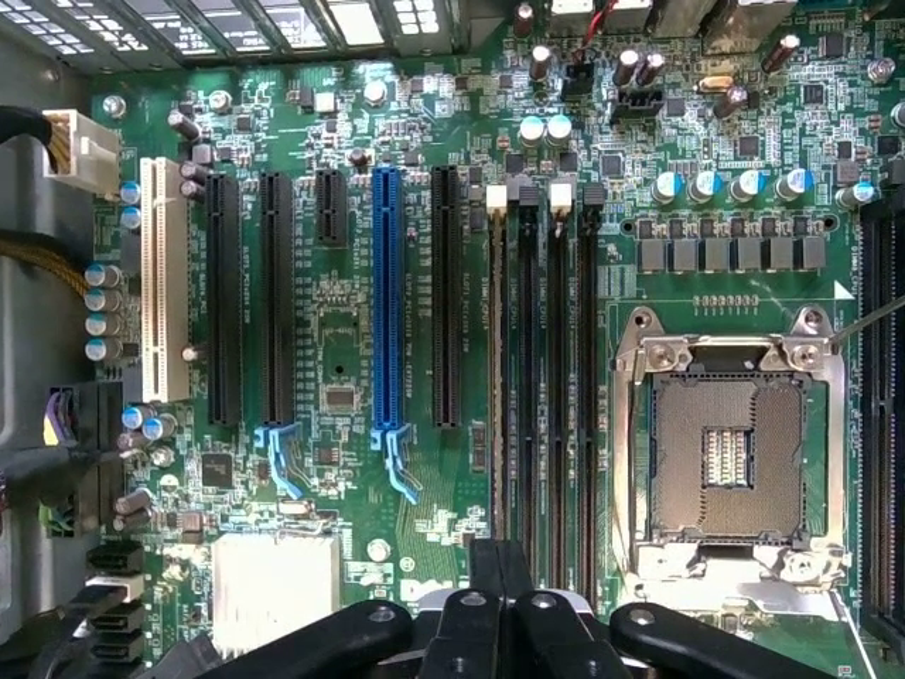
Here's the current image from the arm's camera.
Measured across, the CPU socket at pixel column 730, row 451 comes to 7.8 cm.
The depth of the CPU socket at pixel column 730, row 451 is 19.0 cm.
